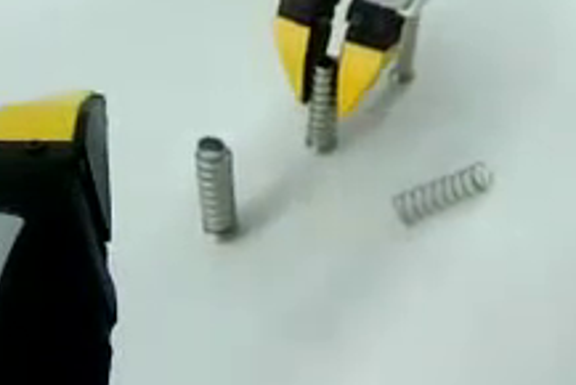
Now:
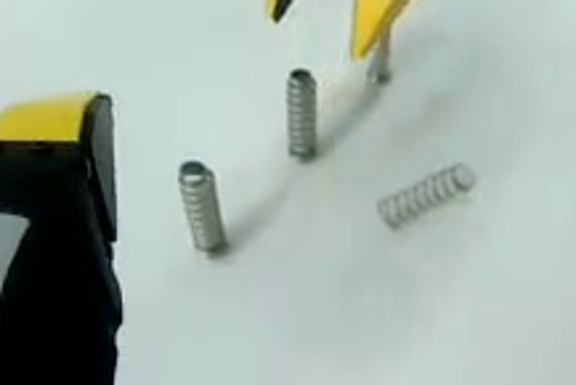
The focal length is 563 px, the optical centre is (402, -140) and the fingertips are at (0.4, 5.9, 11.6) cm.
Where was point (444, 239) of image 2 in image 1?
[456, 236]
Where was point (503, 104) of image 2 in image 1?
[521, 109]
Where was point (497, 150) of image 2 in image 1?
[513, 152]
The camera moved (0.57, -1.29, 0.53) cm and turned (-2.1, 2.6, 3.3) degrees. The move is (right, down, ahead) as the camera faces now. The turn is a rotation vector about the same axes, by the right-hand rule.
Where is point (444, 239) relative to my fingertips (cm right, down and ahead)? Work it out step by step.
In image 1: (456, 236)
Lens distortion: too large to triangulate
Depth: about 23.0 cm
Right of the camera: about 2.0 cm
Down from the camera: about 18.6 cm
Offset = (right, down, depth) - fingertips = (2.0, 18.6, 23.0) - (0.4, 5.9, 11.6) = (1.6, 12.7, 11.4) cm
Would the fingertips close on that exact spot? no
